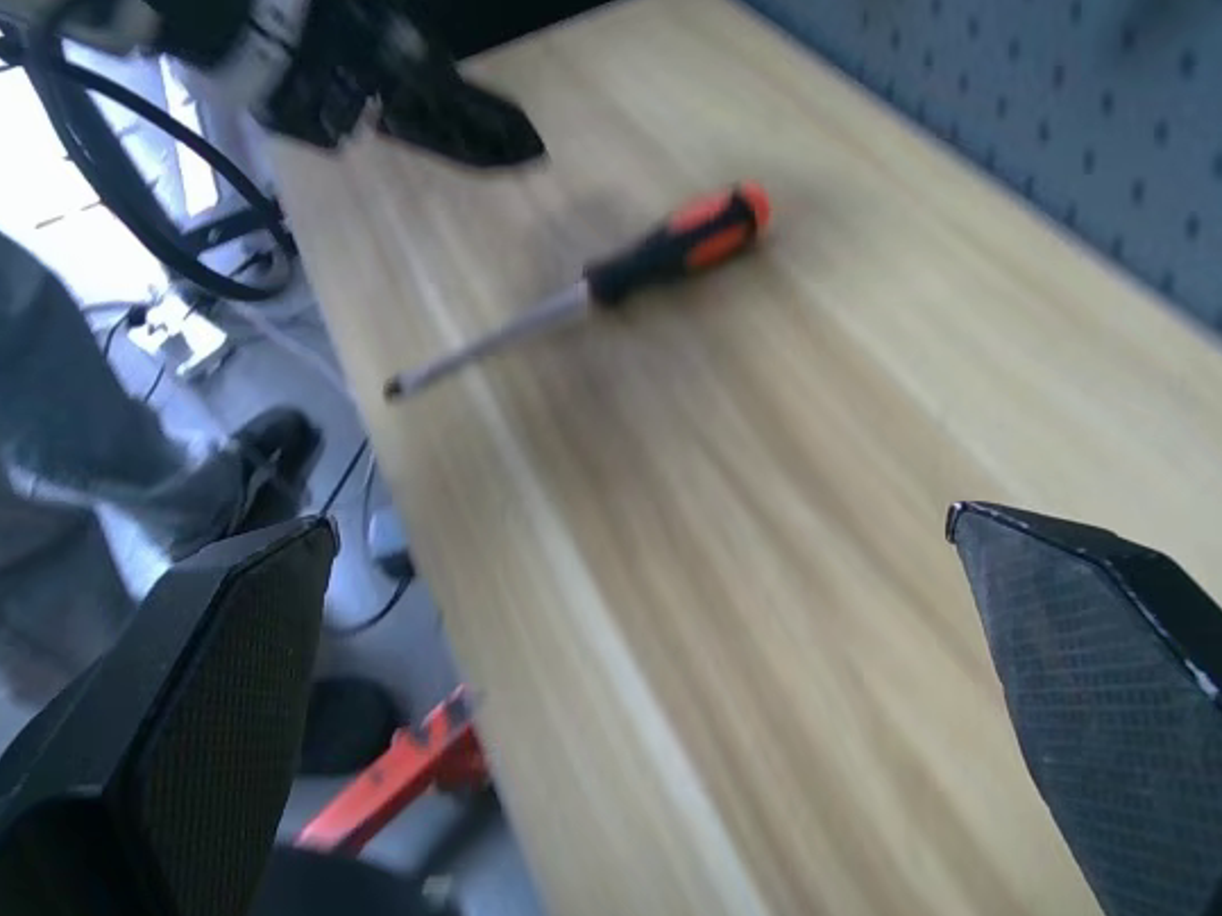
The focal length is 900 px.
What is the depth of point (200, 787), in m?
0.069
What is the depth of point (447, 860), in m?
0.871
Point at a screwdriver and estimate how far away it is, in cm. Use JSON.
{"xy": [717, 225], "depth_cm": 37.2}
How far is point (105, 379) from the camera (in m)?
0.929
